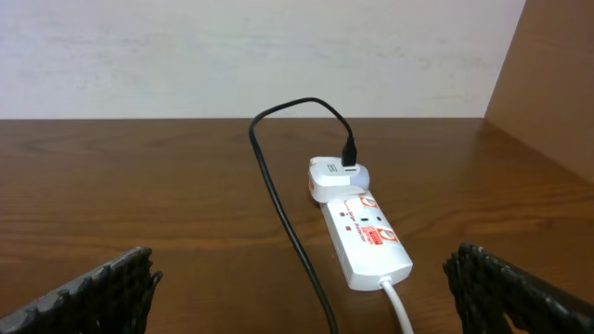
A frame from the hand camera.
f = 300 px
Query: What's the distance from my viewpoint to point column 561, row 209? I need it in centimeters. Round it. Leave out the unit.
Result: 40
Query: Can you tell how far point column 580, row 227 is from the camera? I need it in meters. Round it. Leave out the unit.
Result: 0.37
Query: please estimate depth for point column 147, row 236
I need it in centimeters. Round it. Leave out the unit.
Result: 32
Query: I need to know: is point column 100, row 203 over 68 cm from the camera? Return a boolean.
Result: false
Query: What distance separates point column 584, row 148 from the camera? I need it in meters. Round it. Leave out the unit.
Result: 0.49
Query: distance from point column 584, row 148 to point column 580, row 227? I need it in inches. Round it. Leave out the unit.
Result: 8
